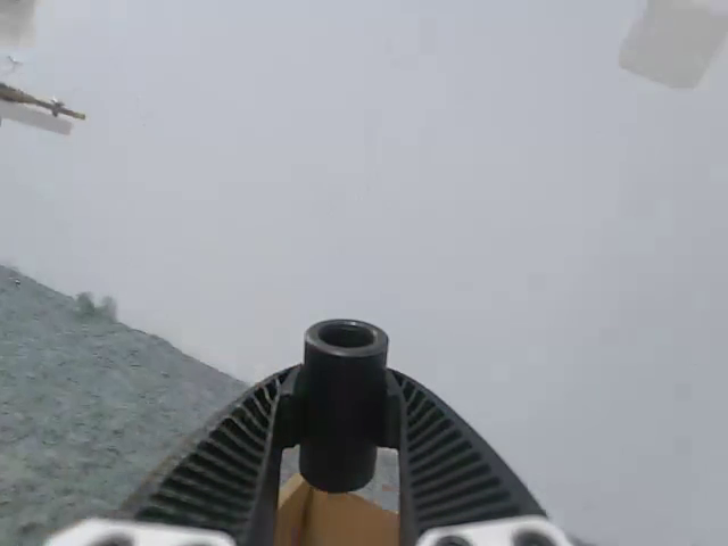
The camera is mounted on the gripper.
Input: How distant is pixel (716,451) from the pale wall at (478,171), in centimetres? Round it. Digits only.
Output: 29
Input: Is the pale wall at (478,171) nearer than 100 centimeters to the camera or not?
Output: yes
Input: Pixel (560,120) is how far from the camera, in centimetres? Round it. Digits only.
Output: 40
